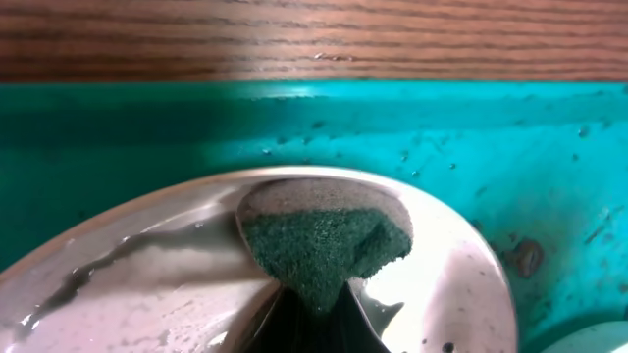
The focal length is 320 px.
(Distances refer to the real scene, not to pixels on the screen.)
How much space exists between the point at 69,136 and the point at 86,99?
11 mm

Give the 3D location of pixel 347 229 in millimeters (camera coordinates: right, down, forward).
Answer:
(9, 15, 93)

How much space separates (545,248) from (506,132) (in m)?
0.063

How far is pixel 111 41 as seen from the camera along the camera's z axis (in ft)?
0.256

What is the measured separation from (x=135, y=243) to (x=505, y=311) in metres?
0.145

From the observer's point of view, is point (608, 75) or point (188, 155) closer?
point (188, 155)

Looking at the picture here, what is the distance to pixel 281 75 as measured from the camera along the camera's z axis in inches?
3.61

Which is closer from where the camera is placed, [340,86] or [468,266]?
[340,86]

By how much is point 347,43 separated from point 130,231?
0.271 feet

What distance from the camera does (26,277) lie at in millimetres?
82

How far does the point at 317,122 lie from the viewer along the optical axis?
9.6 centimetres

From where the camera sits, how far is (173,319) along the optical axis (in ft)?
0.315

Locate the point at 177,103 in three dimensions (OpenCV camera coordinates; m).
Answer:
(-0.036, -0.019, 0.082)

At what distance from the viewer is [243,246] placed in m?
0.095

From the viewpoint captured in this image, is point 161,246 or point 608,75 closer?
point 161,246

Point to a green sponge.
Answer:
(324, 246)

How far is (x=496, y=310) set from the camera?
0.132 metres

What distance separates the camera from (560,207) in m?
0.140
